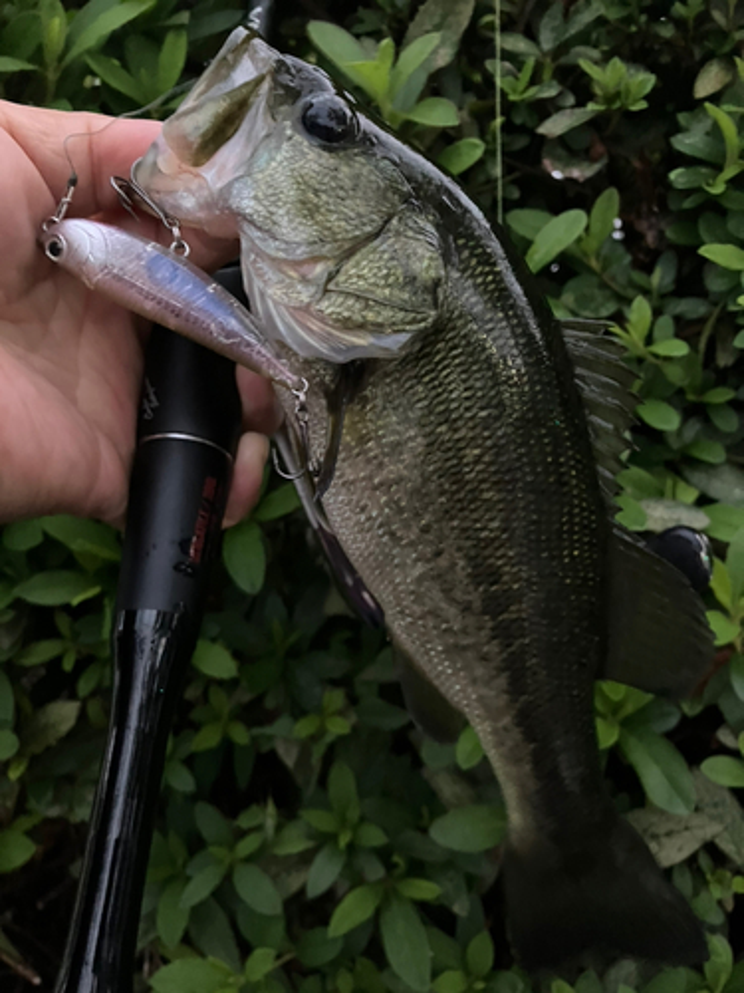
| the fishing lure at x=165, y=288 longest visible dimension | 7.0 cm |
